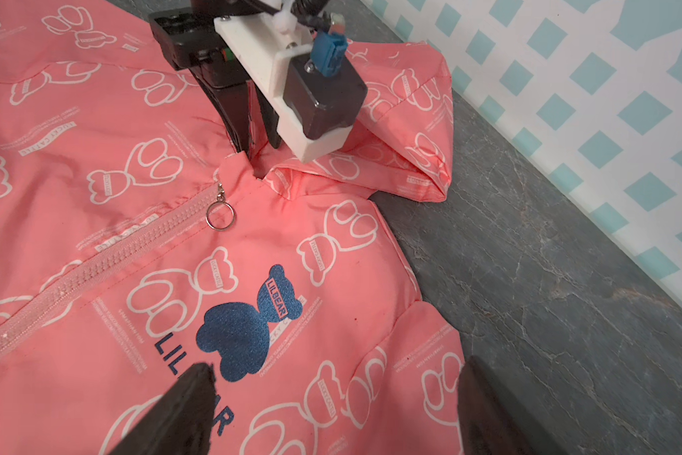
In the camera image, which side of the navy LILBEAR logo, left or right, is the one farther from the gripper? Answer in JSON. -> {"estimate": "left"}
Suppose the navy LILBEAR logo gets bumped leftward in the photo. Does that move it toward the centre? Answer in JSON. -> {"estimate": "no"}
